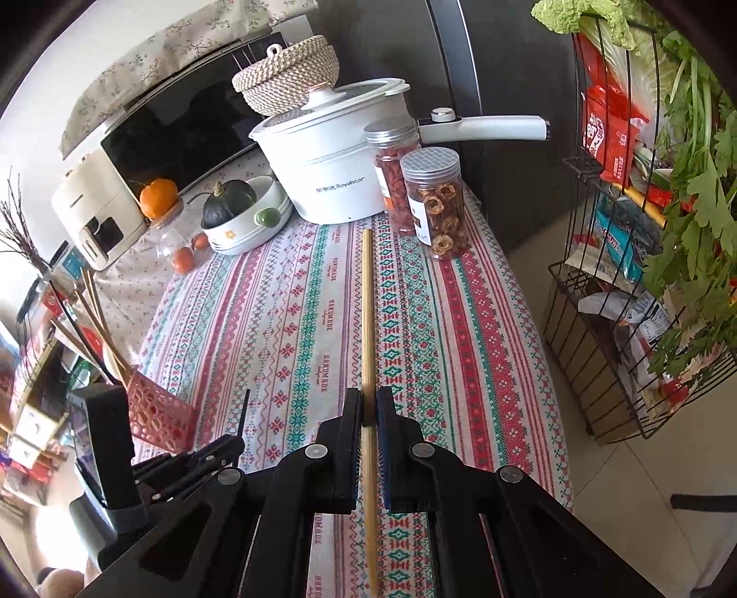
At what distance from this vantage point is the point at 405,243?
34.5 cm

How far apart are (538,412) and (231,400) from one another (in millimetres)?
301

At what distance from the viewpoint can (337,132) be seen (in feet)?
0.876

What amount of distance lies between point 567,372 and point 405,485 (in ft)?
1.615

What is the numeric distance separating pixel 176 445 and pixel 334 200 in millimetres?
363

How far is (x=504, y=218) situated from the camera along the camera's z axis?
1.842 feet

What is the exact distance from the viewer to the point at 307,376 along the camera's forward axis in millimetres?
273

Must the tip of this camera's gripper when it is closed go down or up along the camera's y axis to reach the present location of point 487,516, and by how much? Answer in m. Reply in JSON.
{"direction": "down", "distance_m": 0.018}

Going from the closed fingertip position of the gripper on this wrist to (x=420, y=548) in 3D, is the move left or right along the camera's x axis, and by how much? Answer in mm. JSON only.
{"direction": "right", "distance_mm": 35}

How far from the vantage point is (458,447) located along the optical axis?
0.196 metres

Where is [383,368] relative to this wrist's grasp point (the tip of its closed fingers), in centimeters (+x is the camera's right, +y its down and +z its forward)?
(1.1, 0.4, 12.7)

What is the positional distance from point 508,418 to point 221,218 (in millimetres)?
461

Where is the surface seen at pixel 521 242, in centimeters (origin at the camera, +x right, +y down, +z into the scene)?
(40.1, -21.6, 65.6)

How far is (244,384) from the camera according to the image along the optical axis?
28.9cm

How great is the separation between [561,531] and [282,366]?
28.4 centimetres

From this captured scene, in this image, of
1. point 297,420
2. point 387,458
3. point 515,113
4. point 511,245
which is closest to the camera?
point 387,458

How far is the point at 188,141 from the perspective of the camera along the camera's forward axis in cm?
40.8

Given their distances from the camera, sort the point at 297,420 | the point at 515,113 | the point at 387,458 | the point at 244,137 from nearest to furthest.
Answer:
the point at 387,458, the point at 297,420, the point at 515,113, the point at 244,137

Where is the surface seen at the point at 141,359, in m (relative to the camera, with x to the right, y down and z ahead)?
(-0.393, 0.062, 0.368)

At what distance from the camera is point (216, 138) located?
0.440m

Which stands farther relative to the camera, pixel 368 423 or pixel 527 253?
pixel 527 253

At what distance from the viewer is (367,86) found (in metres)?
0.305

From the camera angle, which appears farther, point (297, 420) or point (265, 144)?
point (265, 144)

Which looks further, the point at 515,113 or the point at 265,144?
the point at 515,113

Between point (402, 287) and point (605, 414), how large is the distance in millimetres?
368

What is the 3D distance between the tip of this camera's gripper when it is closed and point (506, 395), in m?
0.134

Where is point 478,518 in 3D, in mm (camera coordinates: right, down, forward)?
(25, 46, 52)
